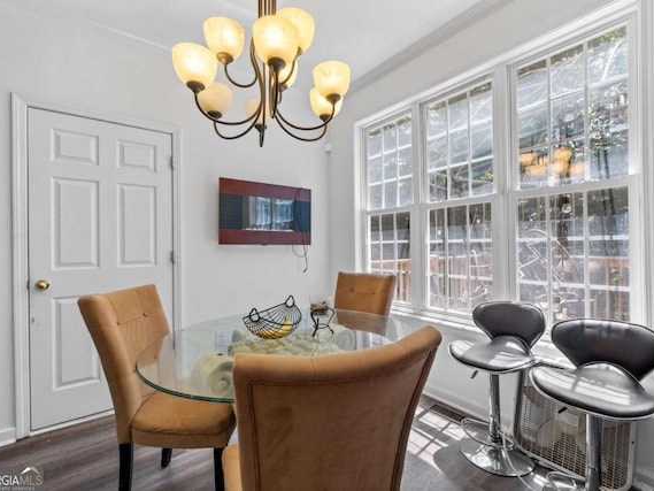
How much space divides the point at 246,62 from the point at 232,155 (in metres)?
0.81

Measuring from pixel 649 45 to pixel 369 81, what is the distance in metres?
2.09

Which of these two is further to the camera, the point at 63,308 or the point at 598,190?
the point at 63,308

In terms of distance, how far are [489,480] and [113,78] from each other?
3.55 meters

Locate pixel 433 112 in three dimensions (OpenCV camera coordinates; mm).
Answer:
(899, -1117, 2821)

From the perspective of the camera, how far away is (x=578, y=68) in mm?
1980

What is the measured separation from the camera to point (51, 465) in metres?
1.97

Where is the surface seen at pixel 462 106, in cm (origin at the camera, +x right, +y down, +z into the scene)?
(105, -108, 259)

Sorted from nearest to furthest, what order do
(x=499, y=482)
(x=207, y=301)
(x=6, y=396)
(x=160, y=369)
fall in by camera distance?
1. (x=160, y=369)
2. (x=499, y=482)
3. (x=6, y=396)
4. (x=207, y=301)

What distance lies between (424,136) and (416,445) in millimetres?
2324

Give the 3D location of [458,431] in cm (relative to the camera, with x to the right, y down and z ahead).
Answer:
(86, 122, 220)

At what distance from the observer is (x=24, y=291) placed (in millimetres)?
2256

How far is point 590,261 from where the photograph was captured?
1912 mm

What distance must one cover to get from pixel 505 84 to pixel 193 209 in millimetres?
2547

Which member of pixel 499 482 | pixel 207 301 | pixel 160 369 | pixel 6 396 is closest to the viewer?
pixel 160 369

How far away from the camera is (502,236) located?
2.30m

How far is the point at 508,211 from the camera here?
227cm

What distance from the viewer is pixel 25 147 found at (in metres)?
2.25

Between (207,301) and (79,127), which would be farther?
(207,301)

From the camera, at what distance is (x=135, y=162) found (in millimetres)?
2646

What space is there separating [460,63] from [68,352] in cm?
345

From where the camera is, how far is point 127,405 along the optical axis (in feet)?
4.69

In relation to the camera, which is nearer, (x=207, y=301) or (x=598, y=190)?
(x=598, y=190)
